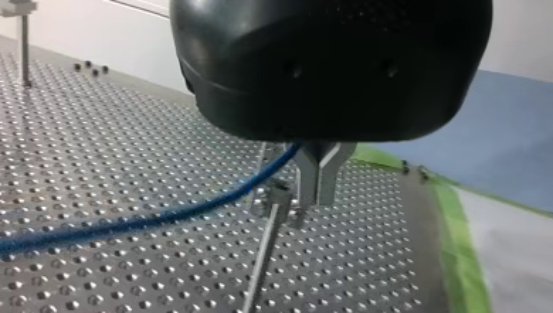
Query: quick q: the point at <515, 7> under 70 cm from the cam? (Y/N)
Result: N
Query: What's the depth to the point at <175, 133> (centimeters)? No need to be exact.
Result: ~56 cm
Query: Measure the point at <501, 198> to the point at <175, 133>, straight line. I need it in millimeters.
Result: ~499 mm
